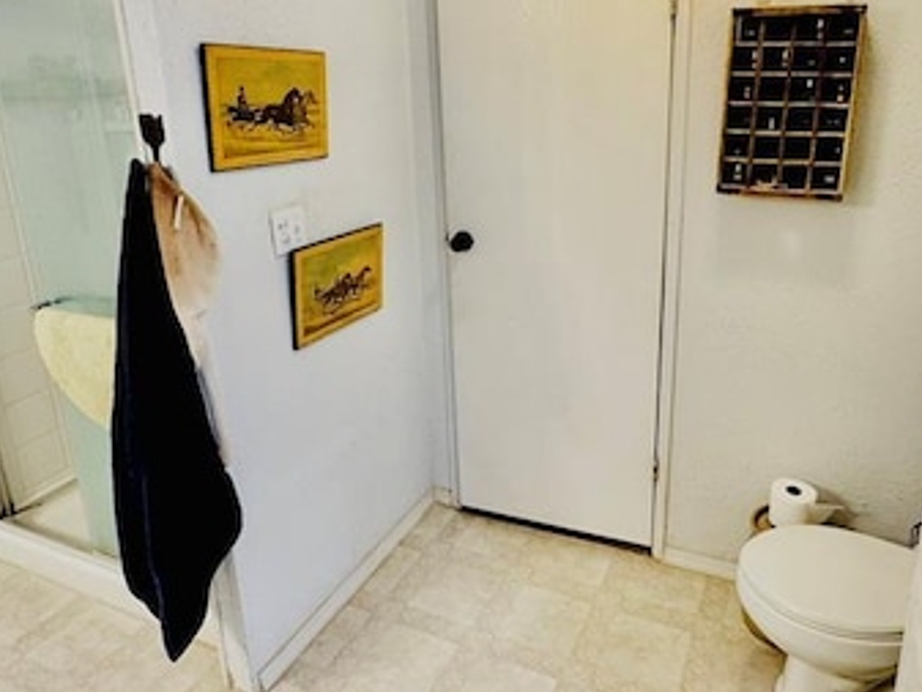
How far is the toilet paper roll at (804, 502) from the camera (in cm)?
191.9
